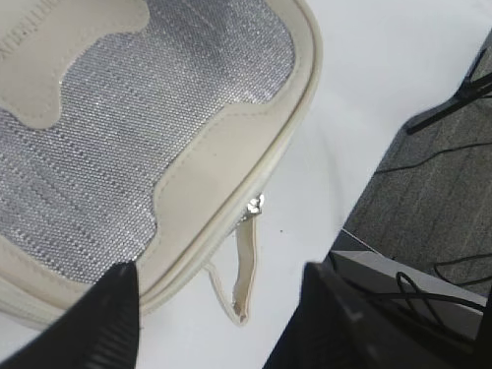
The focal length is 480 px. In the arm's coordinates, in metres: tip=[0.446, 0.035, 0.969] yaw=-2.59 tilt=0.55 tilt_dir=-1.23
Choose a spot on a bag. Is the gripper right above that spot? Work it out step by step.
Bag: pixel (100, 101)
Spot straight below the gripper: (196, 288)
Offset right in the picture ≈ -0.038 m
Offset up in the picture ≈ 0.070 m
Picture right, in the arm's axes = (cos(yaw), sin(yaw)) = (cos(-2.59), sin(-2.59)) = (-0.852, -0.524)
Picture up, in the arm's axes = (-sin(yaw), cos(yaw)) = (0.524, -0.852)
Move = offset right × picture right + offset up × picture up = -0.038 × (-0.852, -0.524) + 0.070 × (0.524, -0.852) = (0.069, -0.040) m
New position = tip + move = (0.446, 0.035) + (0.069, -0.040) = (0.515, -0.005) m
Length of the move = √(0.069² + (-0.040)²) = 0.080 m
Lined up (within 0.02 m)? 0.080 ≥ 0.02, so no
